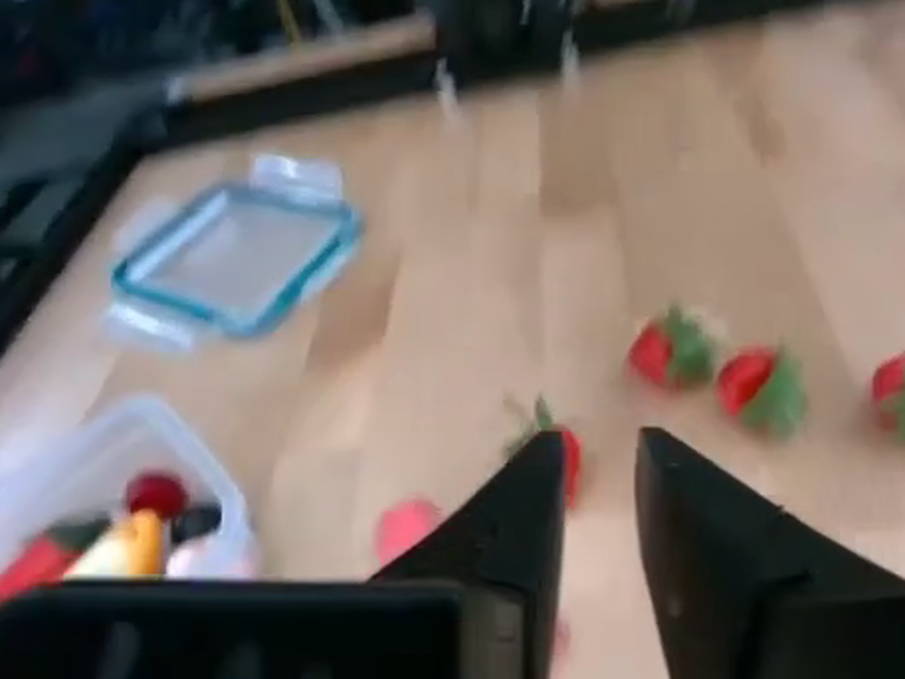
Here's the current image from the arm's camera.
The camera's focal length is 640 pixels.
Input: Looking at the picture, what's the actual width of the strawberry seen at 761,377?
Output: 0.035 m.
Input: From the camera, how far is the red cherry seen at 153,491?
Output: 0.296 m.
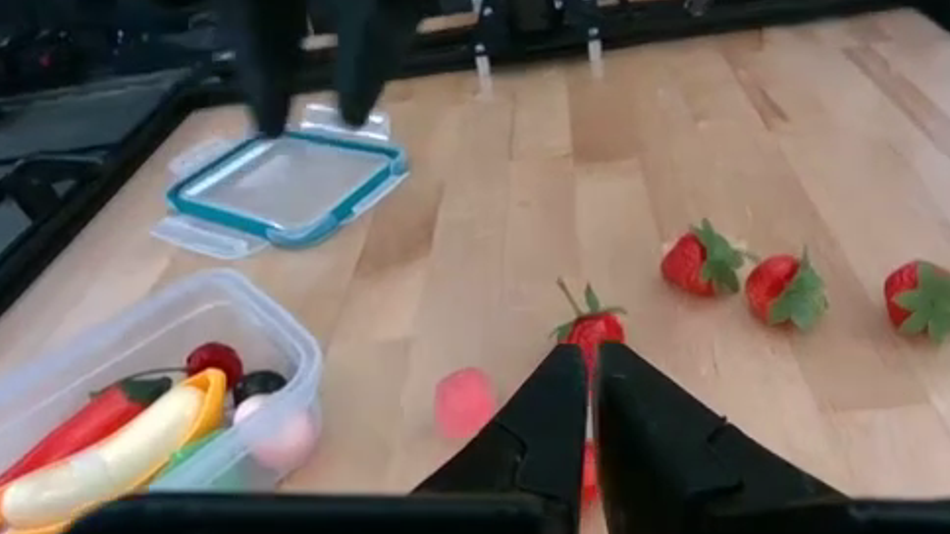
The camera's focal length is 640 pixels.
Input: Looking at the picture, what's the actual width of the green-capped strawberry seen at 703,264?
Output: 0.040 m.
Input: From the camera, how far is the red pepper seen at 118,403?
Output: 0.290 m.
